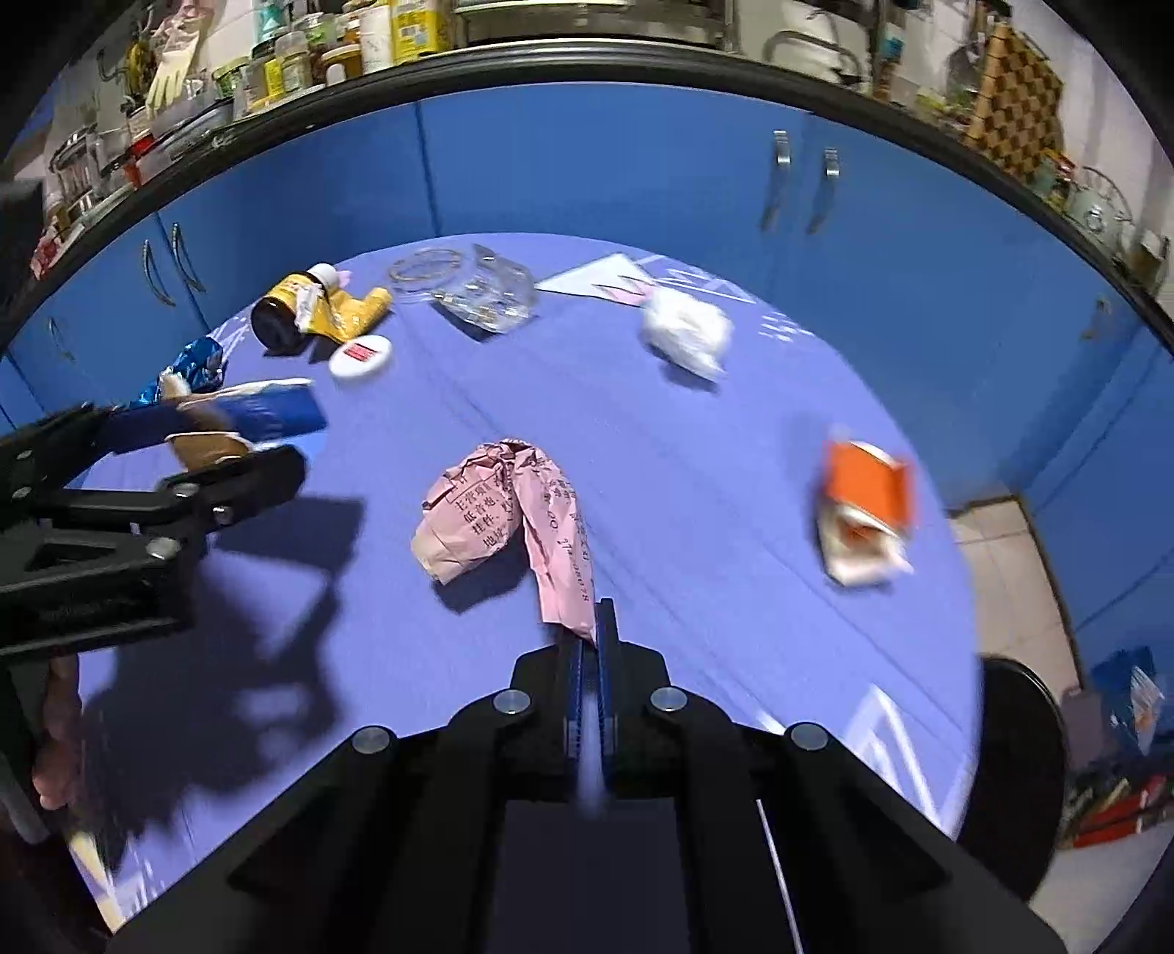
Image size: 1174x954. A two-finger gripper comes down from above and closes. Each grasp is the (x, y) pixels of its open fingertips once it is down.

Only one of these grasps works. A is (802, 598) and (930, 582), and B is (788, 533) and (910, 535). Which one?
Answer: B

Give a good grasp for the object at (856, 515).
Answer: [[773, 522], [919, 528]]

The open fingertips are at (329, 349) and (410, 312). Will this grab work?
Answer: No

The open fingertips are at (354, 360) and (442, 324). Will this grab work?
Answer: No

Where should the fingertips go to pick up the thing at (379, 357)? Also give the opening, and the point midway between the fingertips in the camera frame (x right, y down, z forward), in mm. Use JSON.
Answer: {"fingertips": [[318, 387], [408, 346]], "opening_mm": 59, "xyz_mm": [-130, -77, 233]}

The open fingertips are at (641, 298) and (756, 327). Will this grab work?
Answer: No

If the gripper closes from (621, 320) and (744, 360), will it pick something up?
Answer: Yes

